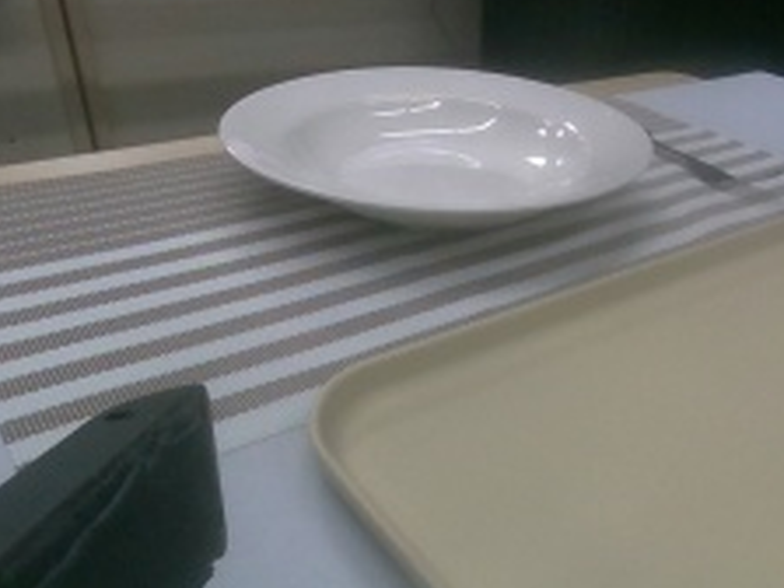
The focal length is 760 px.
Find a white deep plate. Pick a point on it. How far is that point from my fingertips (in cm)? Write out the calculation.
Where the fingertips would meet: at (565, 414), depth: about 11.4 cm
White deep plate: at (425, 145), depth: about 43.8 cm
Forward = object depth - fingertip depth = 43.8 - 11.4 = 32.4 cm
Right of the fingertips: about -5.3 cm
Down from the fingertips: about -13.4 cm
Total distance = sqrt(forward^2 + right^2 + down^2) = sqrt(32.4^2 + (-5.3)^2 + (-13.4)^2) = 35.5 cm
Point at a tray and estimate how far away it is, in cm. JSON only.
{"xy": [638, 463], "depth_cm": 23.2}
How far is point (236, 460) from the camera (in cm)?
22.5
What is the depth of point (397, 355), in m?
0.25
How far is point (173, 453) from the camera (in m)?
0.08
